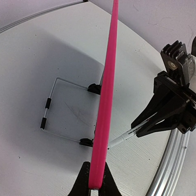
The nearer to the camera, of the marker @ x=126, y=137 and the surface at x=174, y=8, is the marker @ x=126, y=137.
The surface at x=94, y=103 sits 39.3 centimetres from the camera.
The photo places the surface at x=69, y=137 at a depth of 32.5 centimetres.
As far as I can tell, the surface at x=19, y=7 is 41.1 centimetres from the camera.
